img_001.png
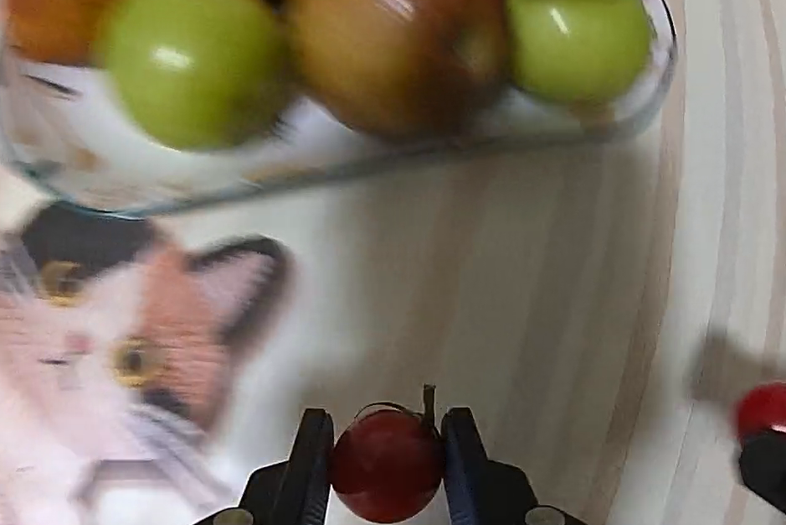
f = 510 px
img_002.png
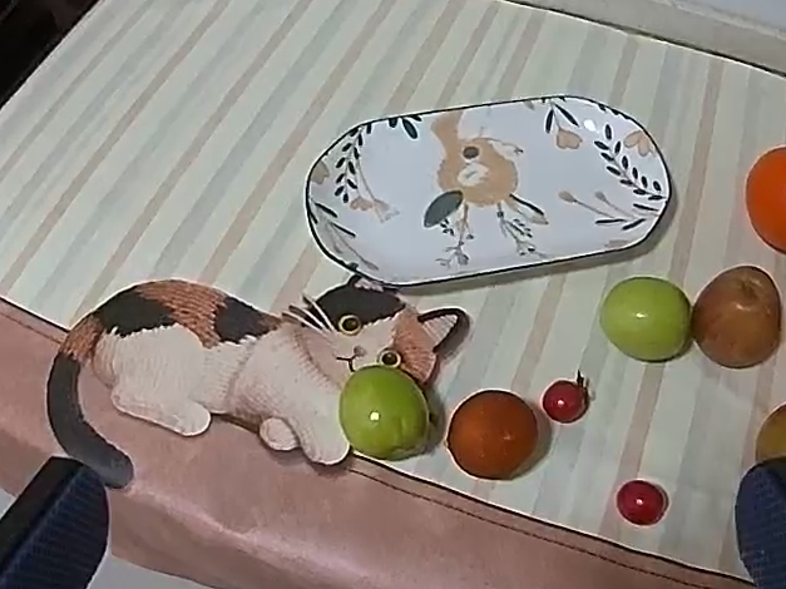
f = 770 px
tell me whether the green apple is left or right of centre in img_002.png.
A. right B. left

A.

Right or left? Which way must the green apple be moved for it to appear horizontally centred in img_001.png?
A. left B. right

B.

